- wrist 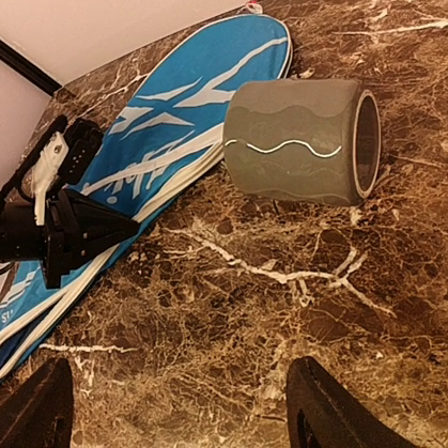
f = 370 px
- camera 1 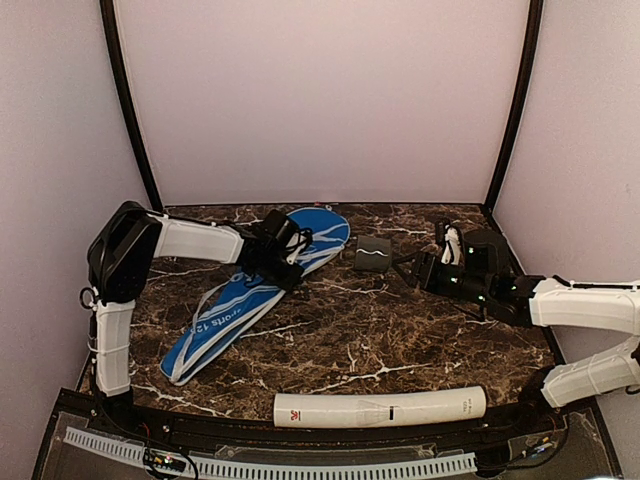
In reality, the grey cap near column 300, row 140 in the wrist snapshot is 8 centimetres wide.
